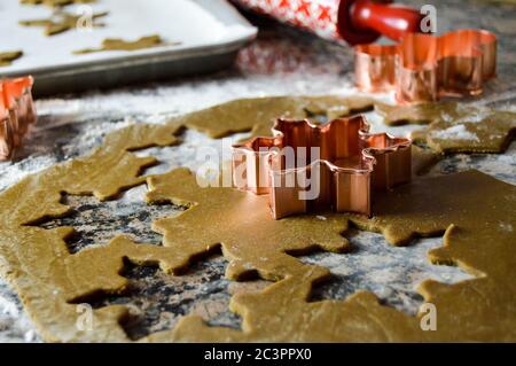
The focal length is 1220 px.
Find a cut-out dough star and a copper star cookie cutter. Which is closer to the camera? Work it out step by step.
Cut-out dough star: at (127, 44), depth ≈ 87.2 cm
Copper star cookie cutter: at (331, 164), depth ≈ 64.3 cm
Comparison: 64.3 < 87.2
Closer: copper star cookie cutter
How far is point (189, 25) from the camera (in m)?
0.917
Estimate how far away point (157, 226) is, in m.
0.641
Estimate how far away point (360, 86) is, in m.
0.822
